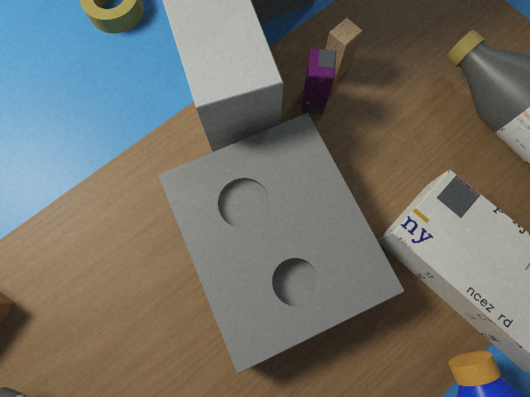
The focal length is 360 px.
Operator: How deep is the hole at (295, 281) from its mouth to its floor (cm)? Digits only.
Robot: 1.1
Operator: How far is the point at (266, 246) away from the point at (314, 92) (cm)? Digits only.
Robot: 13.8
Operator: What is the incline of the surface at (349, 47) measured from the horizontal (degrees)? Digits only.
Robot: 89
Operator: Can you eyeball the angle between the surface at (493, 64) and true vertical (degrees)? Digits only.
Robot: 51
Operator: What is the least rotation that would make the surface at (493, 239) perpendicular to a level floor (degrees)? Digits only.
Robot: 90
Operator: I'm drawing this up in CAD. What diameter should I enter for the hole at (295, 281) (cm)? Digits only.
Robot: 3.5
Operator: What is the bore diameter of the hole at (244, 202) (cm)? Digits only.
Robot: 4.1
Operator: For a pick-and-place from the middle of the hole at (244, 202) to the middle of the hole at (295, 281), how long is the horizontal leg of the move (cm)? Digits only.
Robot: 7.2
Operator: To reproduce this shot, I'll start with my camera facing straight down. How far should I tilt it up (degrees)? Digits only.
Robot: 15
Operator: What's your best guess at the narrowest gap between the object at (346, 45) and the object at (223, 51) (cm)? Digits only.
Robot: 6.2
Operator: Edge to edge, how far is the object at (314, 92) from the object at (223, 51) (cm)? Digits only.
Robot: 2.8
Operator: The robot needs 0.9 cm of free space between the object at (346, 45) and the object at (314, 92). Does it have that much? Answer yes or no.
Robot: Yes
